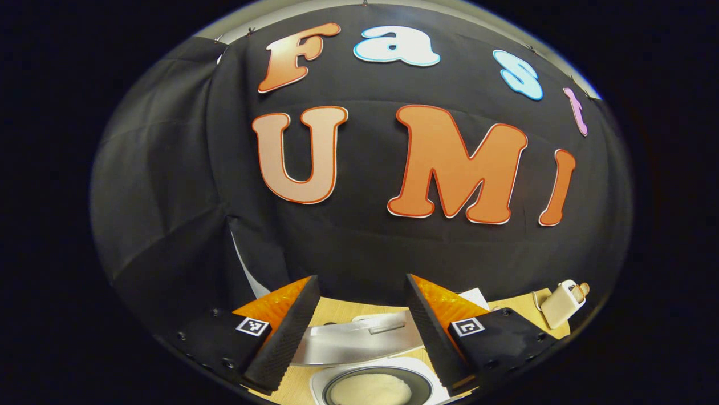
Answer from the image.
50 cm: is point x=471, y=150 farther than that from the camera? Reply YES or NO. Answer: NO
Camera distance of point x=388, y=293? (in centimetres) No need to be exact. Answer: 58 cm
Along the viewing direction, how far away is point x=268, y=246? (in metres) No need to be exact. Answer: 0.72 m
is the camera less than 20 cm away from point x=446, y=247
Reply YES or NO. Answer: NO
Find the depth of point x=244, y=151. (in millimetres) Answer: 548 mm
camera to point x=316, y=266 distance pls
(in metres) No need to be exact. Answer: 0.61 m
